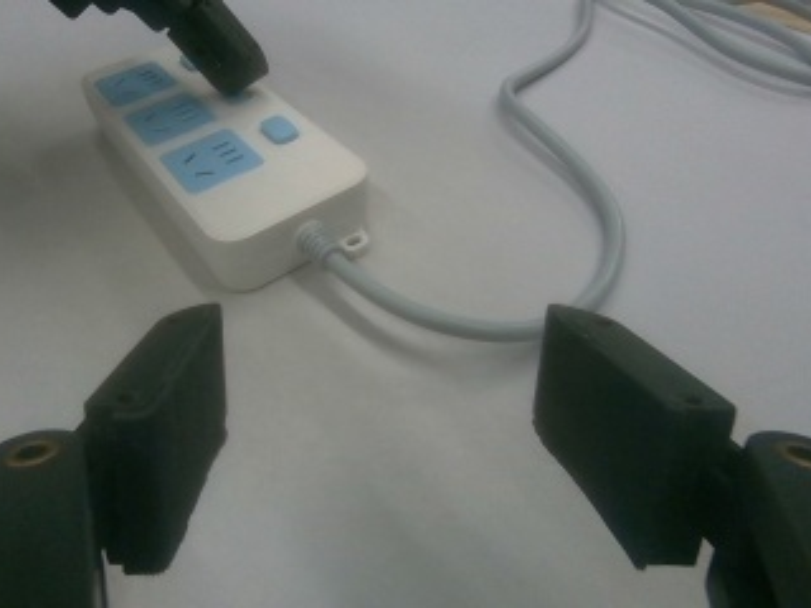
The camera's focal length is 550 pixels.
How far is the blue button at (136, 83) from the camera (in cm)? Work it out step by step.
Physical size ~ 3.3 cm
Opposite edges: (102, 95), (166, 73)
Size in pixels = sqrt((166 - 102)**2 + (95 - 73)**2) = 68 px
Distance = focal length * physical size / size in pixels = 550 * 3.3 / 68 = 26.7 cm
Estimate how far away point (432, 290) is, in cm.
21.0
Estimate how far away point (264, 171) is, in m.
0.215
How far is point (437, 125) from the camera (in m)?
0.276
